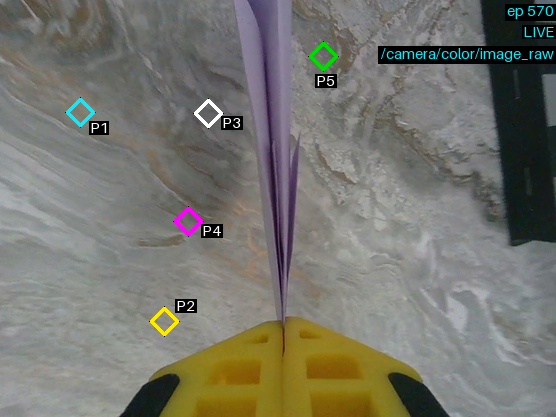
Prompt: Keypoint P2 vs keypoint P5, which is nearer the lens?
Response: Keypoint P2

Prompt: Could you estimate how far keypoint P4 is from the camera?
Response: 192mm

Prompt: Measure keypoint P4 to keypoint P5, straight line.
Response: 141mm

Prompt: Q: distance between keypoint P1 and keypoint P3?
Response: 65mm

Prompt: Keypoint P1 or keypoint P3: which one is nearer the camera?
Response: Keypoint P1

